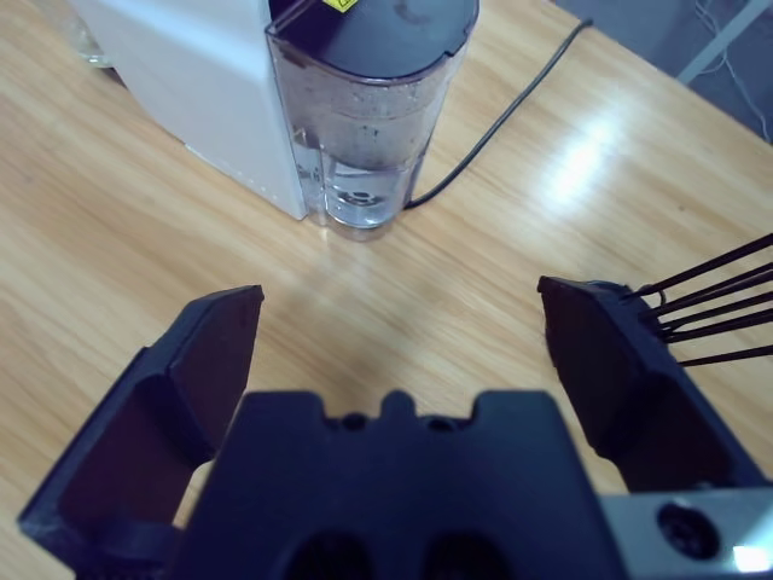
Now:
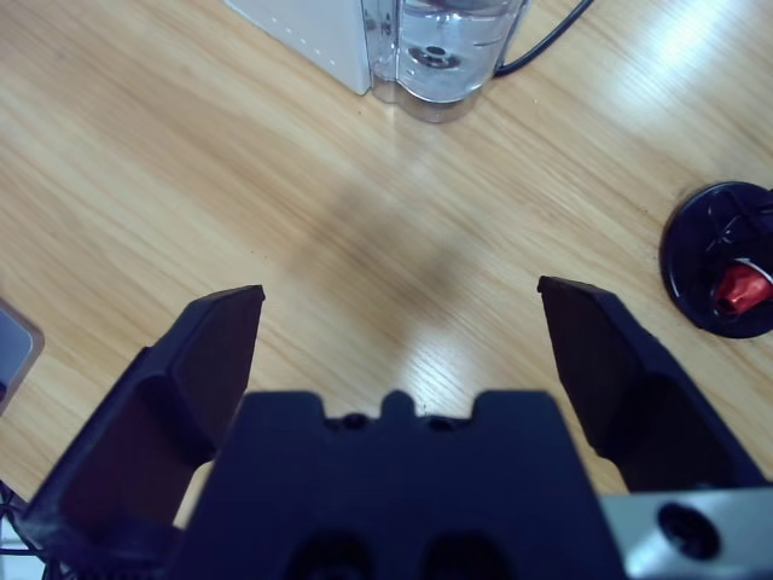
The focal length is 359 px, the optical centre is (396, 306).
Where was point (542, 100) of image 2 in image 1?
[444, 225]
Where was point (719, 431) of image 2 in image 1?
on the gripper
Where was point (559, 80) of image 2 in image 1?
[455, 211]
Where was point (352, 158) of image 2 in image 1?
[291, 269]
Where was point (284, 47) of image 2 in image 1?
[236, 184]
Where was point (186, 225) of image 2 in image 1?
[133, 327]
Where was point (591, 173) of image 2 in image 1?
[486, 278]
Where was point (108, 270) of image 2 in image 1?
[48, 371]
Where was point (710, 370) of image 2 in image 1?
hidden
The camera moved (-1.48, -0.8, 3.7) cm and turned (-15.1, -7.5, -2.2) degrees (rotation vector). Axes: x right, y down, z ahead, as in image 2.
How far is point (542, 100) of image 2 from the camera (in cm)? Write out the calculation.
In image 1: (444, 225)
Lens distortion: small
Without the rotation = (444, 225) rotated by (15.1, 7.5, 2.2) degrees = (506, 116)
Disparity in x = 506 - 542 = -36 px
Pixels from centre = 506 - 396 = 110 px
Depth = (focal length × move right - pixels from centre × move ahead) / disparity = (359 × (-1.48) - 110 × 3.7) / (-36) = (-531.32 - 407) / (-36) = -938.32 / (-36) = 26.1 cm
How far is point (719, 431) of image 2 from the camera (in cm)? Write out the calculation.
In image 1: it moves with the camera, so can't triangulate
Depth ≈ 6.1 cm
